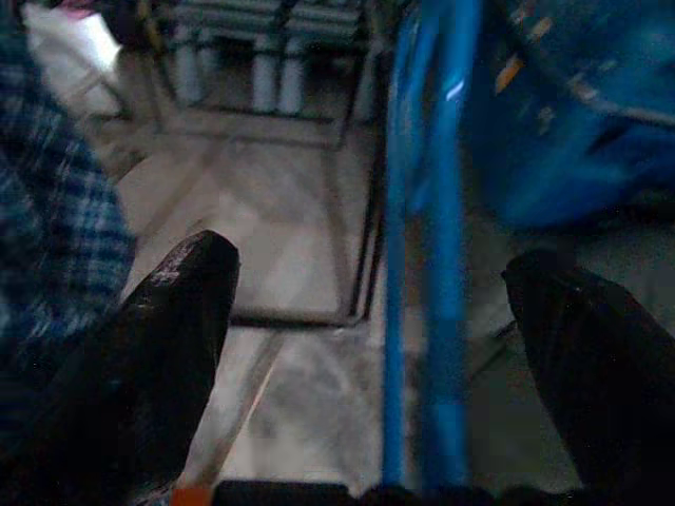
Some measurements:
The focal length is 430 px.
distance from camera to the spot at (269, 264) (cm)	95.7
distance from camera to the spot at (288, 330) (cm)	85.3
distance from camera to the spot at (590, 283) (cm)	7.9
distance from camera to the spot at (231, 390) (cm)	77.2
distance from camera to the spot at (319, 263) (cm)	97.4
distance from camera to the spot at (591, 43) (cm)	38.3
